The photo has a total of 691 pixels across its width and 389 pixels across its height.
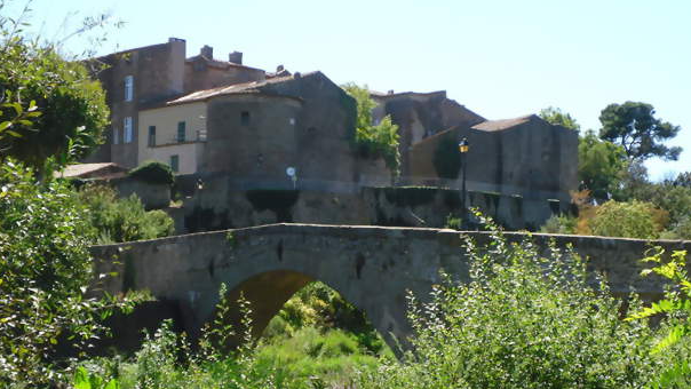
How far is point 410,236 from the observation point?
1488 cm

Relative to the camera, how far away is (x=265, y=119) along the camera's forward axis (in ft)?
145

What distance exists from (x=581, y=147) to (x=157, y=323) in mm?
51003

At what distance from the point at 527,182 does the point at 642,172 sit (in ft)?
23.7

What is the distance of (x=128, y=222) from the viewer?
26747 millimetres

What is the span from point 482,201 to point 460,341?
113ft

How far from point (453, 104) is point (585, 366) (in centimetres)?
5479

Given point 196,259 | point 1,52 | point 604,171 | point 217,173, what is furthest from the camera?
point 604,171

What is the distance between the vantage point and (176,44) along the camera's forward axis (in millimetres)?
52593

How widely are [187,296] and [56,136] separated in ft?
25.3

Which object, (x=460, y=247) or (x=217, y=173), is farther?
(x=217, y=173)

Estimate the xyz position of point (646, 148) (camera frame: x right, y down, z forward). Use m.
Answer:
(24.38, -3.75, 77.08)

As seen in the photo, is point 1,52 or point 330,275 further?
point 330,275

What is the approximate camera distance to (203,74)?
54431 millimetres

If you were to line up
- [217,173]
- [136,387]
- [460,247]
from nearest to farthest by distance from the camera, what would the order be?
[136,387], [460,247], [217,173]

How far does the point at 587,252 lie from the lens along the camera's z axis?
518 inches

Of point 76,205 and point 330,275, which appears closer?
point 76,205

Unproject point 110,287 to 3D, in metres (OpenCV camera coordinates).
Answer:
(-5.21, 2.07, 21.12)

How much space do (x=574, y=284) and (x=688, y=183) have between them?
4144 cm

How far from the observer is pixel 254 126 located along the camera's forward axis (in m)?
44.1

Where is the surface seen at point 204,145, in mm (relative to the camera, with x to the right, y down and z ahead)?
(-6936, -2387, 46790)

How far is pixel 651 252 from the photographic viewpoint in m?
12.8

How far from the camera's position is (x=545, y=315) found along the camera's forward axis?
26.6 feet
